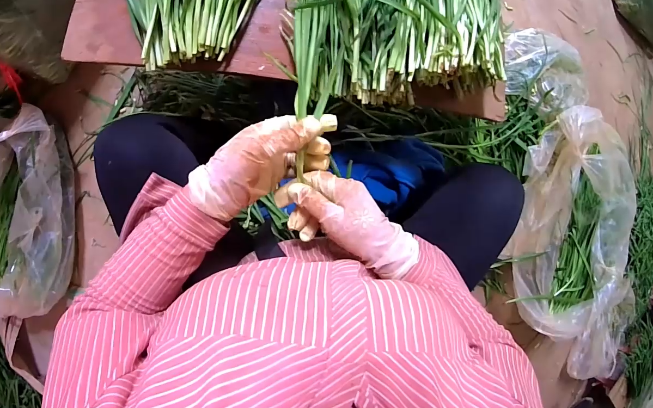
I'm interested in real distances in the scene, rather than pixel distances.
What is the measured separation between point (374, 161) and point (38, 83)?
998 millimetres

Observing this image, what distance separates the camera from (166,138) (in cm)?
37.1

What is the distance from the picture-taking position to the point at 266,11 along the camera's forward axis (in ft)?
1.425

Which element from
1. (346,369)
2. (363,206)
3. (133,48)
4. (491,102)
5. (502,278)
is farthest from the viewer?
(502,278)

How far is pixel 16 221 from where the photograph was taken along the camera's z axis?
555 millimetres

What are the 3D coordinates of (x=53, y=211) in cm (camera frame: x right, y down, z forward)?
(-68.4, 4.3, 63.9)

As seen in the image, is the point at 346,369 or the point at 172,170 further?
the point at 172,170

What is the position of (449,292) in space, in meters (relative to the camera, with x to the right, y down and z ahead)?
(0.137, 0.099, 0.345)

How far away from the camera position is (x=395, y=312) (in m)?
0.285

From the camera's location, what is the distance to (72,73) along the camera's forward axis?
26.86 inches

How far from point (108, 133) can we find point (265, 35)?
26.4 cm

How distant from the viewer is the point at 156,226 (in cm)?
29.3

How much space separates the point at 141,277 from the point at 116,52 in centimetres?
35.6

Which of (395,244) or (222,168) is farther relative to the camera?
(395,244)

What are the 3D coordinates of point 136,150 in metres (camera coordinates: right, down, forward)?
(-0.220, -0.058, 0.340)

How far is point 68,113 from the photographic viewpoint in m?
0.697

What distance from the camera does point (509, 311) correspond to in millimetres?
993

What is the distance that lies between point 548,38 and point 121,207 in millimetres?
957

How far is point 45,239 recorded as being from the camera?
2.055 feet

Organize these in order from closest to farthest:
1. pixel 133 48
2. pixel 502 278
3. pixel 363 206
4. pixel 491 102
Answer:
pixel 363 206
pixel 133 48
pixel 491 102
pixel 502 278

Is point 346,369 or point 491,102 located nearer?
point 346,369

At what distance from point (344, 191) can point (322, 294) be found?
4.49 inches

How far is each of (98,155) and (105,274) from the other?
14.0 centimetres
